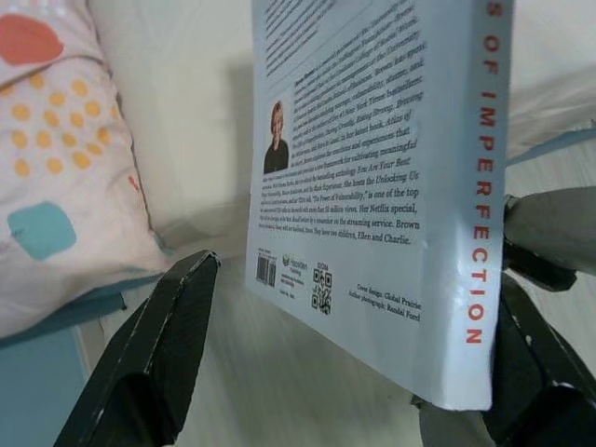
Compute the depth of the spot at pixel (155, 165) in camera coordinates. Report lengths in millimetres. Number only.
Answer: 405
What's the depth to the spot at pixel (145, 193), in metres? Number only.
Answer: 0.41
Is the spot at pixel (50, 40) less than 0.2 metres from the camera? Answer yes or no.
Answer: No
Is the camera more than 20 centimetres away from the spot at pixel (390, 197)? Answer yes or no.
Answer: No
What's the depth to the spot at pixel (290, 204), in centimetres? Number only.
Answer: 18
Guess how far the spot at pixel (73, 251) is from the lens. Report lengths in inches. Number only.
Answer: 14
